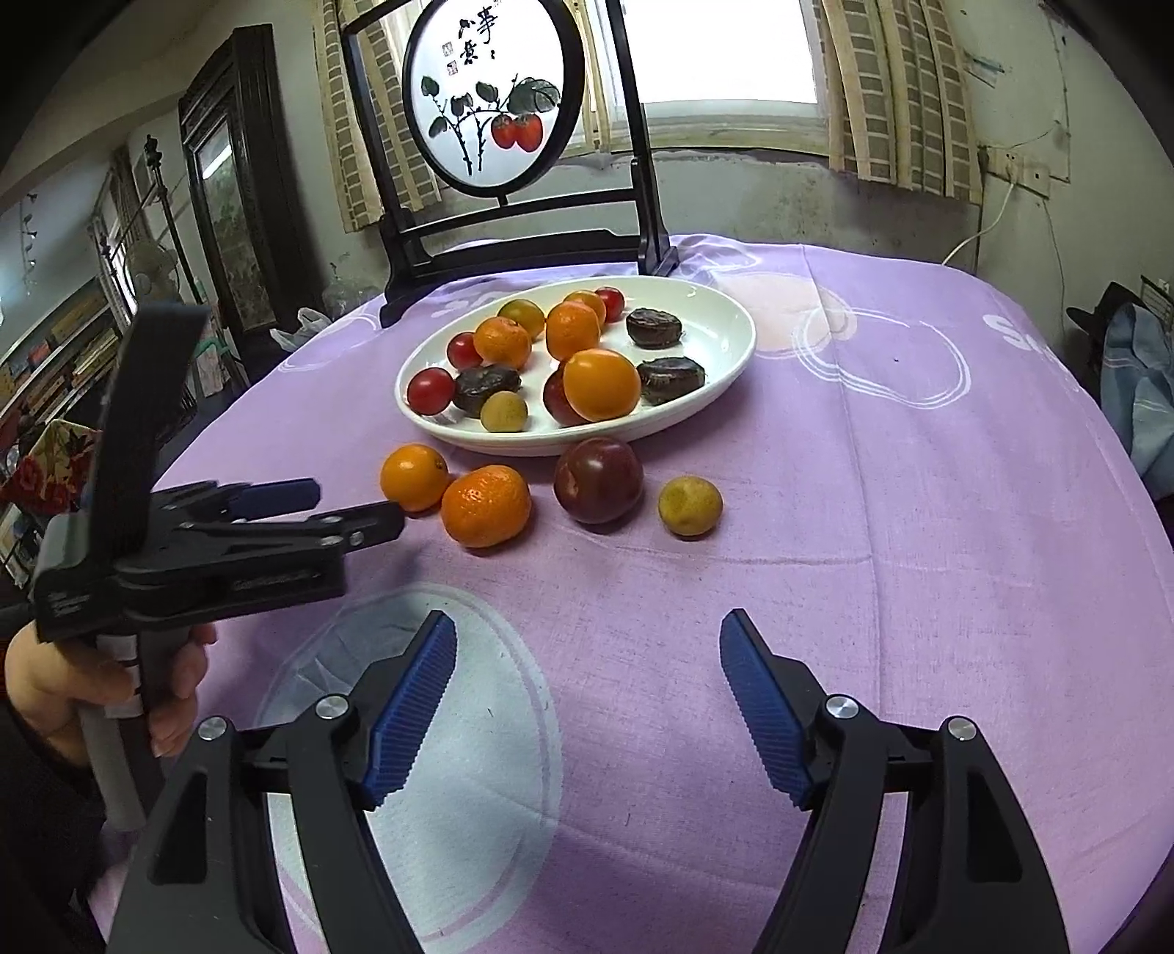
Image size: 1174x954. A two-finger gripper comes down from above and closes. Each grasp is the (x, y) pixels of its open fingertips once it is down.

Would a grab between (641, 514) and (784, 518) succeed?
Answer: No

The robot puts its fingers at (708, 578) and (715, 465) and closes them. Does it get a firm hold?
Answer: Yes

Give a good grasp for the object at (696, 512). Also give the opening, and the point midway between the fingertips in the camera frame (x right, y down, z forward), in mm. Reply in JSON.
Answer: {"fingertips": [[640, 569], [729, 467]], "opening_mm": 73, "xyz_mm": [46, 6, 205]}

